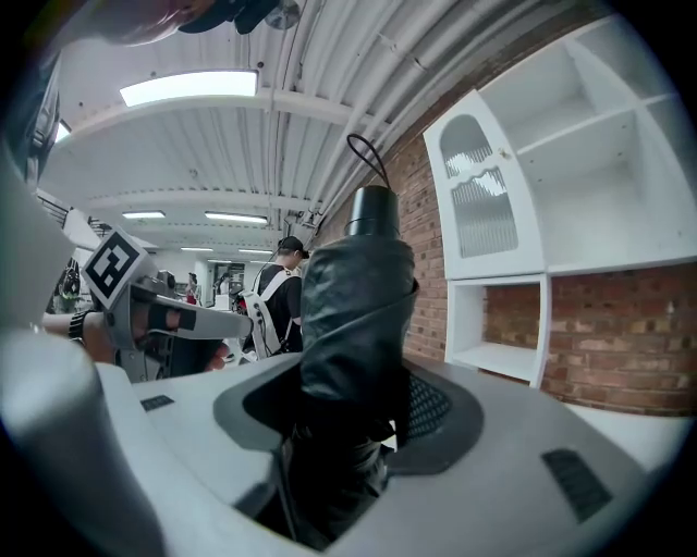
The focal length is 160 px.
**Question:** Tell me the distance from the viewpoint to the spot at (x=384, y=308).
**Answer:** 8.0 cm

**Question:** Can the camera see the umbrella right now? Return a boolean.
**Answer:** true

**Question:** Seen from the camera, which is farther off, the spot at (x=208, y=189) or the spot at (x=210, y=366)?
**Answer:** the spot at (x=208, y=189)

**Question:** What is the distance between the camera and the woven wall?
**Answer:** I can't spot any woven wall.

